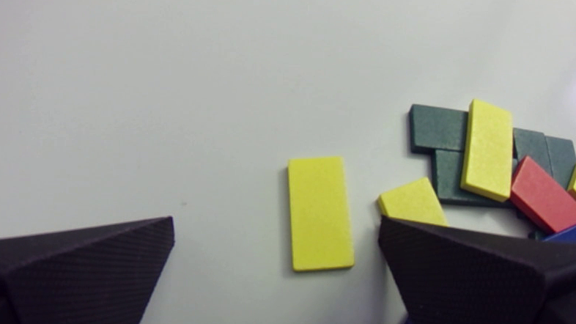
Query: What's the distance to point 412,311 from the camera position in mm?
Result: approximately 87 millimeters
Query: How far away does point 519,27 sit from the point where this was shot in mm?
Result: approximately 161 millimeters
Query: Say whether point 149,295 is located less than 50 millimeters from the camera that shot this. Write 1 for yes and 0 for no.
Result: 0
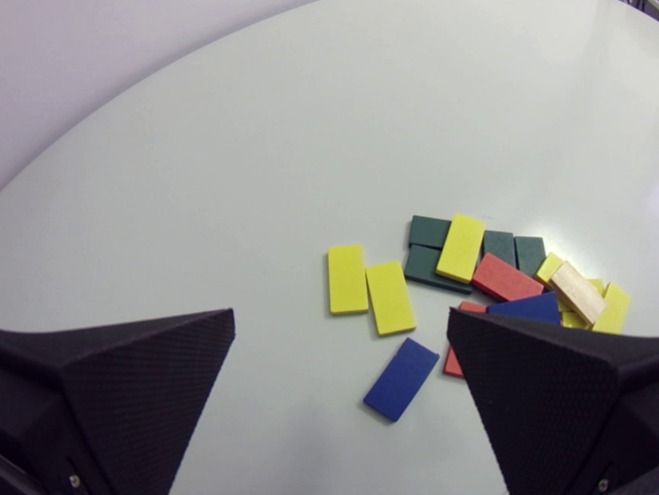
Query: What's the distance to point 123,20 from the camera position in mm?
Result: approximately 320 millimeters
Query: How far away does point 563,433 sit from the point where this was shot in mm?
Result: approximately 48 millimeters
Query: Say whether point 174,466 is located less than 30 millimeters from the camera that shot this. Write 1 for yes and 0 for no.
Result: 0
